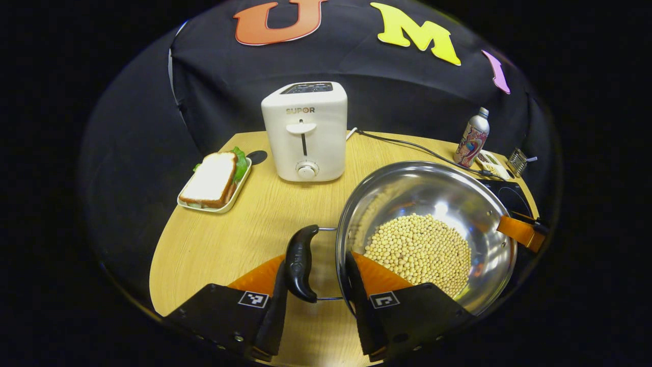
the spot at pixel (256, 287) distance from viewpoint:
8 centimetres
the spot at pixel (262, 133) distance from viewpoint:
44 centimetres
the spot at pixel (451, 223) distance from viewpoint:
19 centimetres
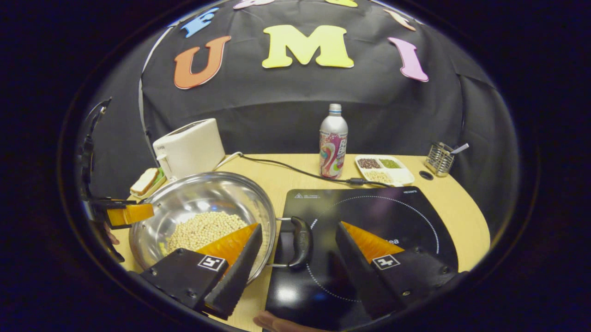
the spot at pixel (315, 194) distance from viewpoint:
25 centimetres
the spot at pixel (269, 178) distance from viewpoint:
38 centimetres
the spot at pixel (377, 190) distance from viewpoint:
25 centimetres
